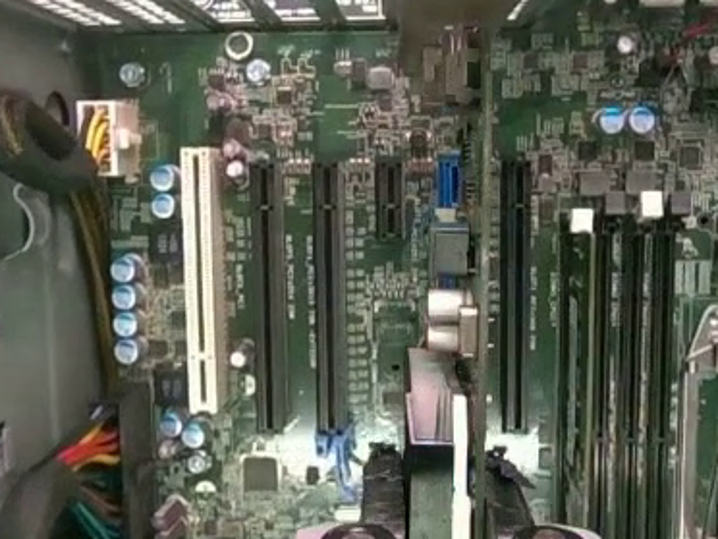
direct distance the gpu near x=435, y=437–the green motherboard near x=369, y=157 - 134 mm
direct distance the spot at pixel x=715, y=180–the spot at pixel x=128, y=398 - 203 mm
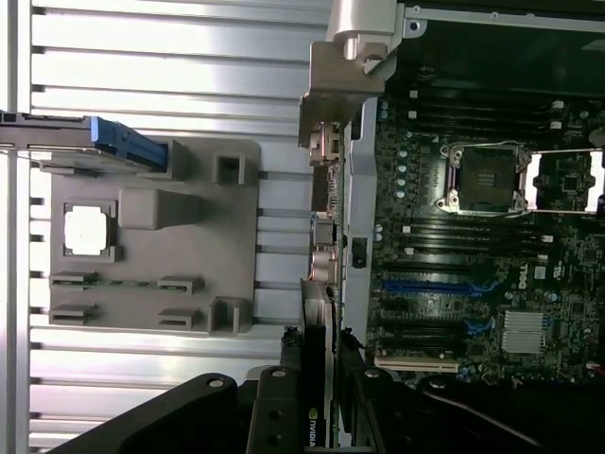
direct distance the spot at pixel x=231, y=103–the card near x=319, y=311 - 313 mm
direct distance the spot at pixel x=117, y=135–the spot at pixel x=383, y=242 - 263 mm
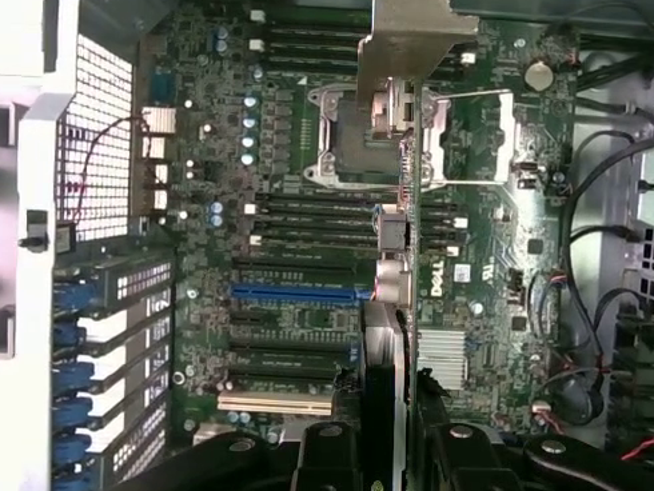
direct distance the CPU socket near x=335, y=144–the green motherboard near x=295, y=171 - 35 mm
direct distance the spot at pixel x=194, y=414–the spot at pixel x=0, y=235 - 202 mm
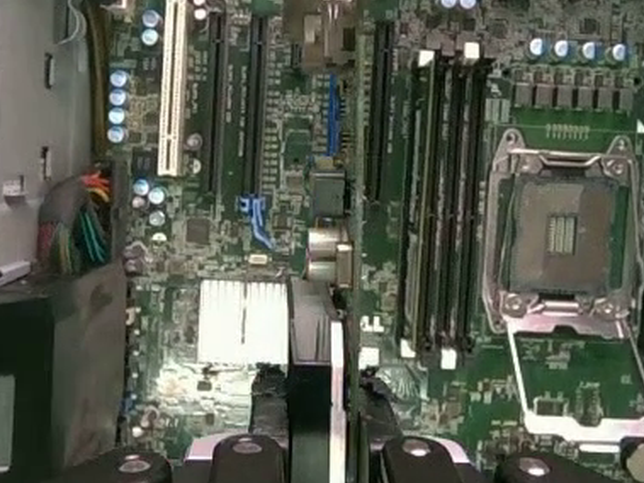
direct distance the spot at pixel x=529, y=11–the motherboard near x=306, y=113 - 122 mm
direct distance the spot at pixel x=90, y=419–the spot at pixel x=466, y=334 - 182 mm
